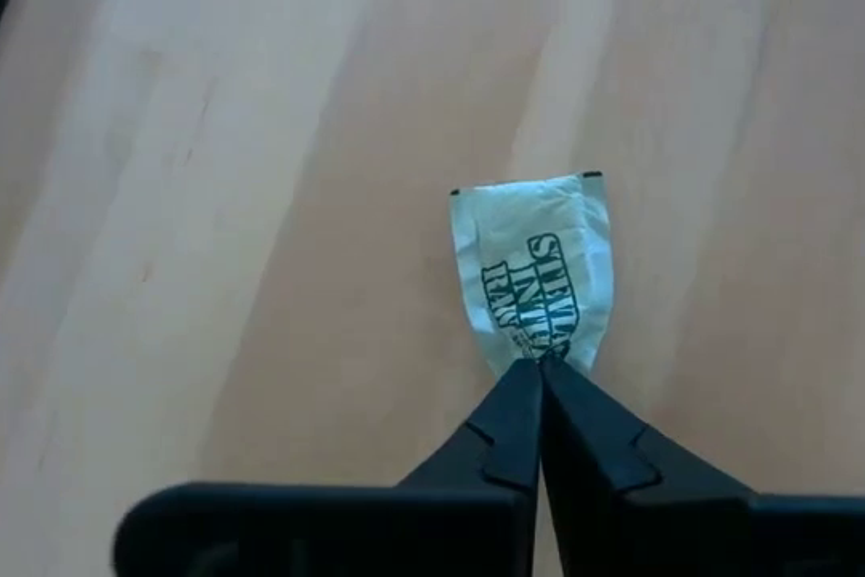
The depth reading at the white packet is 0.102 metres.
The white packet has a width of 0.029 metres.
